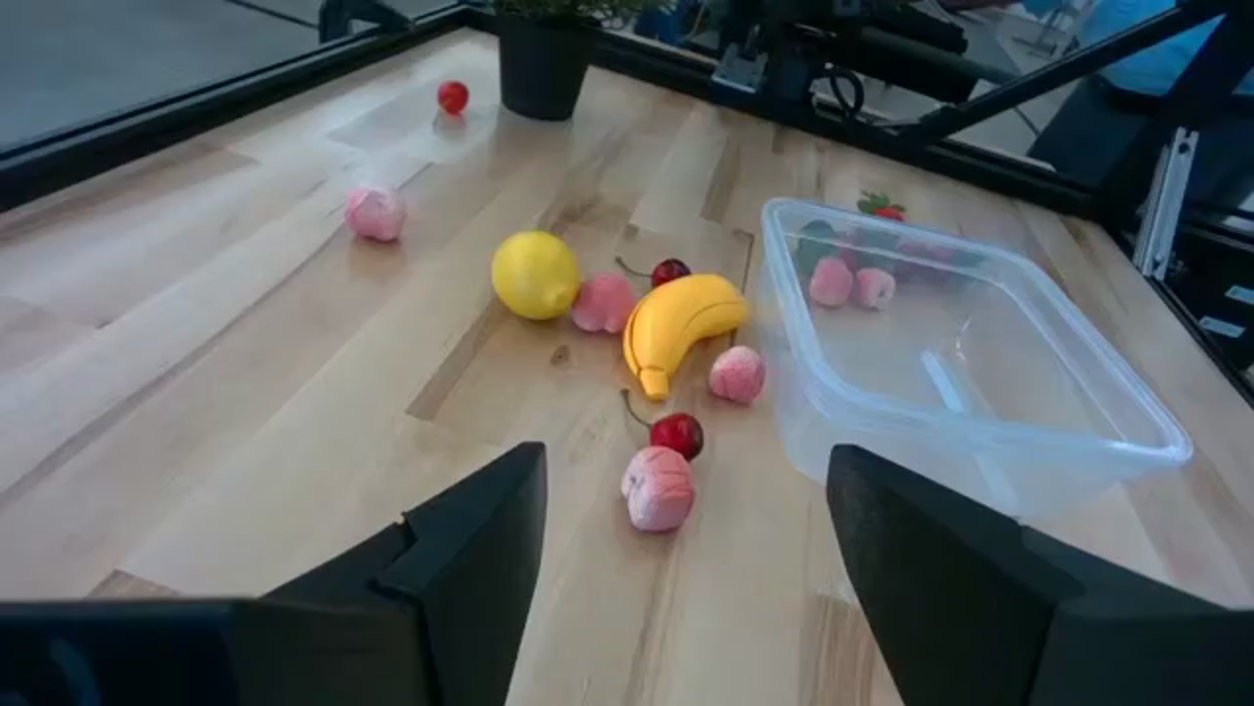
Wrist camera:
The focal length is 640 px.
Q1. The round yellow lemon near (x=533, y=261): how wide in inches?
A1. It's about 2.1 in across.

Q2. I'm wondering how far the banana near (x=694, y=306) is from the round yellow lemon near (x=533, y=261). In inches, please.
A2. They're about 4.0 in apart.

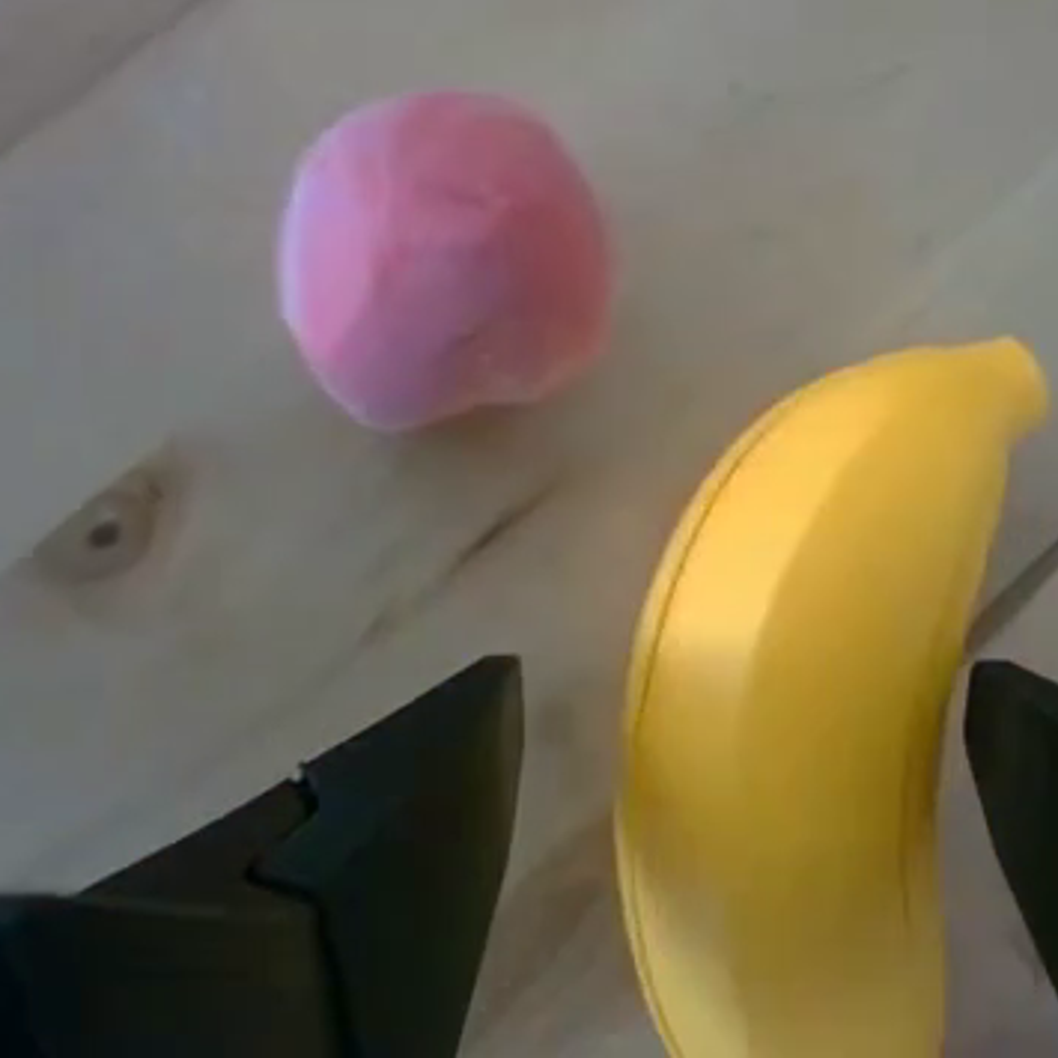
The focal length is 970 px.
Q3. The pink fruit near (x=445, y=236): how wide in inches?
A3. It's about 1.2 in across.

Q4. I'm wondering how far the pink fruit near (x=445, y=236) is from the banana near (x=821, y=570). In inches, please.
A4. They're about 1.9 in apart.

